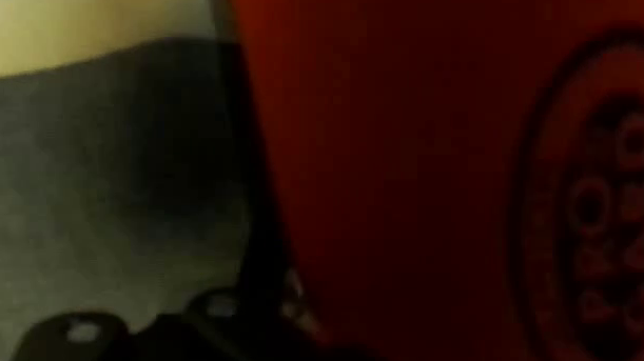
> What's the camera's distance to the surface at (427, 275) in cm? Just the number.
13.3
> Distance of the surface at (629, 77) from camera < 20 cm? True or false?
True.
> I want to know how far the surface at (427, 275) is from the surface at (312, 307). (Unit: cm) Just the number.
2.2
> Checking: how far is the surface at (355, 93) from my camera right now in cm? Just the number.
12.3
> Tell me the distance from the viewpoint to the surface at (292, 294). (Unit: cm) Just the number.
14.7
